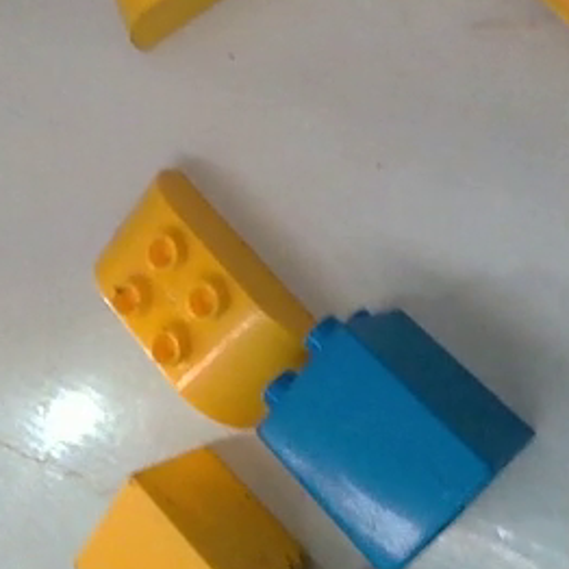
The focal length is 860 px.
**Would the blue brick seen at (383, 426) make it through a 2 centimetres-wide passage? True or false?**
False

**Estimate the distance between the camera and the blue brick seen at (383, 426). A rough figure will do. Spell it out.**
Sixteen centimetres

